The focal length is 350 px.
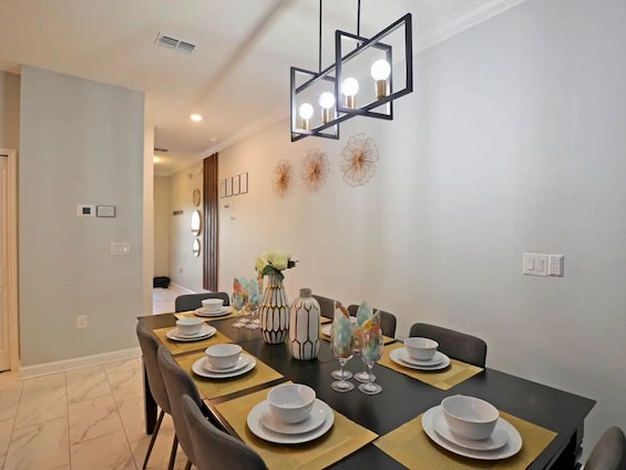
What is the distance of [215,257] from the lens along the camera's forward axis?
560cm

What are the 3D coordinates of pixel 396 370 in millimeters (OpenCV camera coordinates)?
(334, 546, 1405)

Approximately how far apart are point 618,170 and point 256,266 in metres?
1.80

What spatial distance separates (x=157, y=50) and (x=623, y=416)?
365 cm

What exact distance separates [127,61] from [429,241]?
2795 mm

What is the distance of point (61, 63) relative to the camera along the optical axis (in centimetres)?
290

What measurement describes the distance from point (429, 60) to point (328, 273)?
6.42ft

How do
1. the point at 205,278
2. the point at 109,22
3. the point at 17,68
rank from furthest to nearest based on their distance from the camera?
1. the point at 205,278
2. the point at 17,68
3. the point at 109,22

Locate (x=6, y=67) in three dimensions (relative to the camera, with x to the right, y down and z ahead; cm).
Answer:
(-262, -143, 296)

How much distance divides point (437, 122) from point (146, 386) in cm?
258

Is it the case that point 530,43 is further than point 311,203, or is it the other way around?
point 311,203

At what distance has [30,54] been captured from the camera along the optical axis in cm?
274

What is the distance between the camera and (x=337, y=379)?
1.31 metres

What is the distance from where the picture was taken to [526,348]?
1.97m

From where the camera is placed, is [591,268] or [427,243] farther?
[427,243]

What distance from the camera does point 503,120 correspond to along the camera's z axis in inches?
81.3

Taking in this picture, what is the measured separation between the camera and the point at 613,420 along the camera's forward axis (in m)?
1.68

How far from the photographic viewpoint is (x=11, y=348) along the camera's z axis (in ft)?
10.1

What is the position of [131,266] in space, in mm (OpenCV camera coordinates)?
(-1813, 315, 3468)

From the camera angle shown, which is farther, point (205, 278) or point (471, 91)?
point (205, 278)

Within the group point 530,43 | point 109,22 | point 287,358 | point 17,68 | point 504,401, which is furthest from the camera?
point 17,68

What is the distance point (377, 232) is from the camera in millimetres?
2841

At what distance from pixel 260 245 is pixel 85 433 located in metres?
2.64
